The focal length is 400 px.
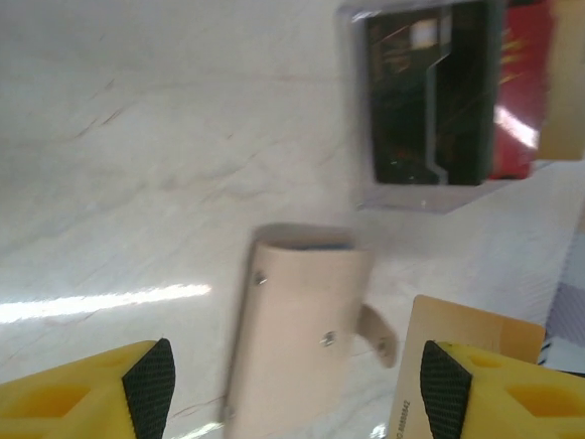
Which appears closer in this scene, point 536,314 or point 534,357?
point 534,357

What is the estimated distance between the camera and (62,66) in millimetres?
121

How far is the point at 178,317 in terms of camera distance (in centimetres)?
17.4

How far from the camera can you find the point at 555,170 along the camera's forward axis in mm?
440

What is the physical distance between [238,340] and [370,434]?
18.8 cm

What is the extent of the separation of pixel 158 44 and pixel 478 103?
0.459 feet

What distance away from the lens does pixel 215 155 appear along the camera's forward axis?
0.537ft

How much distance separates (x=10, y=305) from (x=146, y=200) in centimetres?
5.5

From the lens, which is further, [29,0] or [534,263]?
[534,263]

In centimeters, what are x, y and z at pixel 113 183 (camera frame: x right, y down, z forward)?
(-6.4, -1.3, 14.1)

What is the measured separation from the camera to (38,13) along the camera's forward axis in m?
0.11

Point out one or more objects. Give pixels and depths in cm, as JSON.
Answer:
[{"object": "card holder", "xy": [461, 92], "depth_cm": 17.9}, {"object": "gold-orange card", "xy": [449, 324], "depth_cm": 17.9}]

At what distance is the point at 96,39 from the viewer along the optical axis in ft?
0.41

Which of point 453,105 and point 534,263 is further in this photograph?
point 534,263

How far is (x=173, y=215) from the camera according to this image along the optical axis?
0.16 meters

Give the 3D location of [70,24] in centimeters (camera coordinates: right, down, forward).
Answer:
(-6.8, -6.0, 12.0)

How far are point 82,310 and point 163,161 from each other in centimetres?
6.3

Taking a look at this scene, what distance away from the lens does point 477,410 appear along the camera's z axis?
0.07 meters
